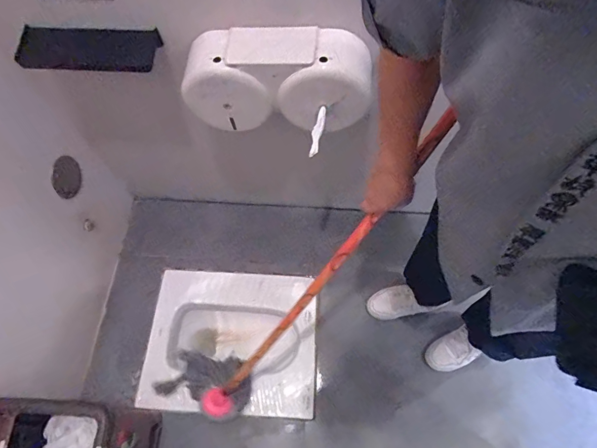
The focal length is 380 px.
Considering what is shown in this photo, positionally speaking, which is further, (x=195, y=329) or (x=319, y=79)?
(x=195, y=329)

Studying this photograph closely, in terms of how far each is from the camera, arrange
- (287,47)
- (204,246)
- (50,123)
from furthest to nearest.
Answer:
(204,246)
(50,123)
(287,47)

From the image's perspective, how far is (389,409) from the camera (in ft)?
3.429

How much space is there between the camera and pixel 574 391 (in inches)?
44.05

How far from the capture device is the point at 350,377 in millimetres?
1095

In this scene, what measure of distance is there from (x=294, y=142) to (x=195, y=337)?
0.725m

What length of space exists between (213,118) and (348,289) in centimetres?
67.4

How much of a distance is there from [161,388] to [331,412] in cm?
48.4

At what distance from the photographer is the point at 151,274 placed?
1.222 m

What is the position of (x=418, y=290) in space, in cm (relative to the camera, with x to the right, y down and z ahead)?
(32.8, 18.1, 103.5)

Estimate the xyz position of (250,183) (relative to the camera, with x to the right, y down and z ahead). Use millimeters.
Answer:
(-165, -142, 1312)

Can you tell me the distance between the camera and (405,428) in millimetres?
1013

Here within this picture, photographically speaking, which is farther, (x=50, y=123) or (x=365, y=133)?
(x=365, y=133)

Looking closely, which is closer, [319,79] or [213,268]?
[319,79]

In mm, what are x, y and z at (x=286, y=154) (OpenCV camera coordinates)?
(-41, -244, 1328)

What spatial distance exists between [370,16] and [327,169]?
3.234 feet

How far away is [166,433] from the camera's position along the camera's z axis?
39.00 inches

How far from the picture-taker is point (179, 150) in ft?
3.733

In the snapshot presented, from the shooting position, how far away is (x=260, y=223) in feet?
4.300

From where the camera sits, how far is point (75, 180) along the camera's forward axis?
1003 millimetres

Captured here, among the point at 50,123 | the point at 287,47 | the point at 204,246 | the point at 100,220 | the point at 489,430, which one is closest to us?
the point at 287,47

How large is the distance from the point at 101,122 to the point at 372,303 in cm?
88.3

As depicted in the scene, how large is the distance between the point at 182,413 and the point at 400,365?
62.8 centimetres
